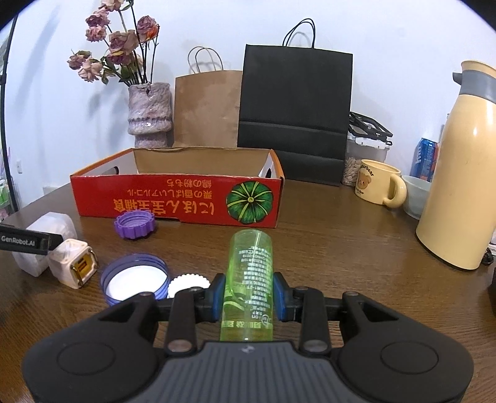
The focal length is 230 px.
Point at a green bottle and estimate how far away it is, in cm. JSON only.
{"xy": [247, 308], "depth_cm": 11.1}
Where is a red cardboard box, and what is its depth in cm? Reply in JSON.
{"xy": [200, 185], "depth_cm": 28.2}
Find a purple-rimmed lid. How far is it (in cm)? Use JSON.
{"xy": [135, 224], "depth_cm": 27.1}
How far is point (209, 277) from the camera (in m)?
0.219
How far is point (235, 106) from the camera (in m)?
0.536
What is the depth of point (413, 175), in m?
0.547
